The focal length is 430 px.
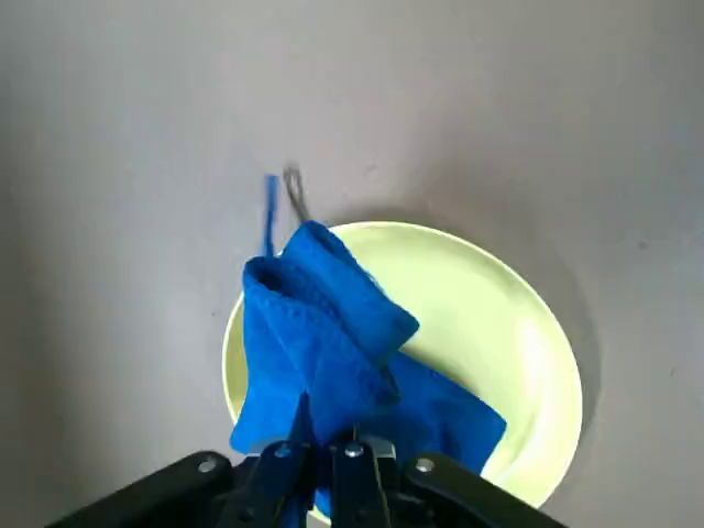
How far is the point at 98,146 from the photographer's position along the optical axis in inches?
9.58

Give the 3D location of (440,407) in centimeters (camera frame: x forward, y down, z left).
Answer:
(17.7, 5.9, -3.6)

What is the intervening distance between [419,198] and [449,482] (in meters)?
0.136

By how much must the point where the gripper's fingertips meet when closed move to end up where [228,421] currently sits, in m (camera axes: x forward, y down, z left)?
(0.113, 0.044, 0.071)

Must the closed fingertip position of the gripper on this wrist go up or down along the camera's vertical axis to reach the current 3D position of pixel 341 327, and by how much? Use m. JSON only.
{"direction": "up", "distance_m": 0.036}

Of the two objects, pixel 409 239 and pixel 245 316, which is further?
pixel 409 239

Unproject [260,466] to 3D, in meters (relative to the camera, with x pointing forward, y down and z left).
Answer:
(0.101, 0.048, 0.022)

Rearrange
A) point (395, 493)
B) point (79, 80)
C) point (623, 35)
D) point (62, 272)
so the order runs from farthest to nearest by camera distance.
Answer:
1. point (62, 272)
2. point (79, 80)
3. point (623, 35)
4. point (395, 493)

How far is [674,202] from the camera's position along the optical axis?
177 mm

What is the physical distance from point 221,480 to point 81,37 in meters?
0.246

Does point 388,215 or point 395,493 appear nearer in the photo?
point 395,493

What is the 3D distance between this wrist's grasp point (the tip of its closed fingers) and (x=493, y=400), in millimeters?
96

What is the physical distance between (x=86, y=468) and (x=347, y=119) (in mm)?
317

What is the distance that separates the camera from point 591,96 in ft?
0.576

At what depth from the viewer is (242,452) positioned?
0.148 metres

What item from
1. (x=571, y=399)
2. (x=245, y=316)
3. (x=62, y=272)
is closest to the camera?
(x=245, y=316)

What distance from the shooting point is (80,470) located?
31.8cm

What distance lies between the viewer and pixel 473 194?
197 millimetres

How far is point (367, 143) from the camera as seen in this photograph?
20.3cm

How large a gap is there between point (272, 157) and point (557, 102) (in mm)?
134

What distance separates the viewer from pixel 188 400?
27.3 cm

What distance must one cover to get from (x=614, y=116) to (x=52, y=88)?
0.955 ft

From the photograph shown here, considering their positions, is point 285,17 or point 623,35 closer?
point 623,35

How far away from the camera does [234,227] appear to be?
9.17 inches

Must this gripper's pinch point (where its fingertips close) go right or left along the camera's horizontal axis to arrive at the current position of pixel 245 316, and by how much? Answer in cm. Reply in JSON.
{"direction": "left", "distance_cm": 2.6}

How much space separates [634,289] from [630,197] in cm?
4.2

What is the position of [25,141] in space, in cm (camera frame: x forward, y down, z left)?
(25.6, -7.5, 19.8)
